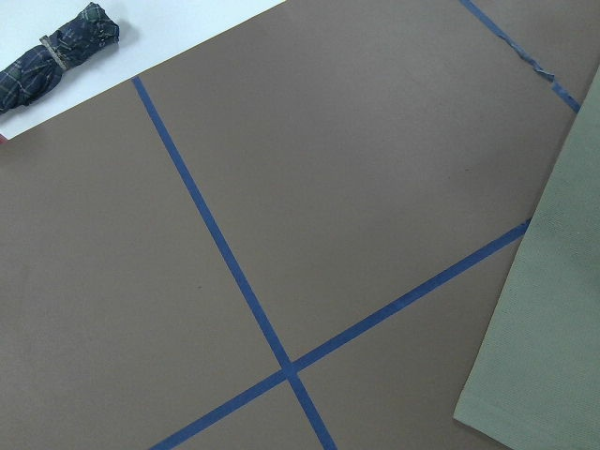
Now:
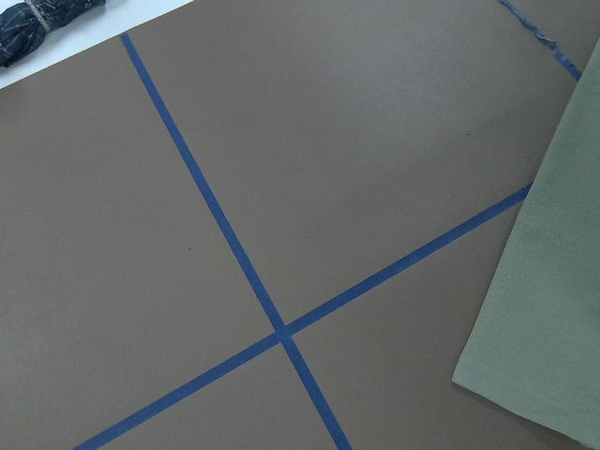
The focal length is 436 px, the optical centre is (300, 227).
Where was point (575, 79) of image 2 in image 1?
[573, 111]
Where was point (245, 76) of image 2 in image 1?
[250, 116]
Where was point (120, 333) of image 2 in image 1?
[134, 370]
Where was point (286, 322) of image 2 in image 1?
[292, 360]
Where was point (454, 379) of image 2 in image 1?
[455, 416]
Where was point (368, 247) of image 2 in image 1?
[371, 285]
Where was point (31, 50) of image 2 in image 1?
[49, 89]
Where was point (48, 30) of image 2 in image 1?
[65, 69]
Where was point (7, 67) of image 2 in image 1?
[26, 105]
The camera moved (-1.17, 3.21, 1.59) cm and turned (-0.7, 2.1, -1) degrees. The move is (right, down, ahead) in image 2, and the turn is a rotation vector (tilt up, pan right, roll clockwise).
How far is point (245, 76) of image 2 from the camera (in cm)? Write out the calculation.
Same point in image 1: (250, 116)
Lens distortion: small
Without the rotation = (250, 116) rotated by (0.7, -2.1, 1) degrees = (236, 109)
Parallax in y = 109 - 76 = 33 px
Pixels from centre = 109 - 227 = -118 px
Depth = (focal length · move down - pixels from centre · move ahead) / parallax = (436 · 3.21 - (-118) · 1.59) / 33 = (1399.56 - (-187.62)) / 33 = 1587.18 / 33 = 48.1 cm
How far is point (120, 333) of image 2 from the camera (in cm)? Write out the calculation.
Same point in image 1: (134, 370)
Lens distortion: small
Without the rotation = (134, 370) rotated by (0.7, -2.1, 1) degrees = (114, 363)
Parallax in y = 363 - 333 = 30 px
Pixels from centre = 363 - 227 = 136 px
Depth = (focal length · move down - pixels from centre · move ahead) / parallax = (436 · 3.21 - 136 · 1.59) / 30 = (1399.56 - 216.24) / 30 = 1183.32 / 30 = 39.4 cm
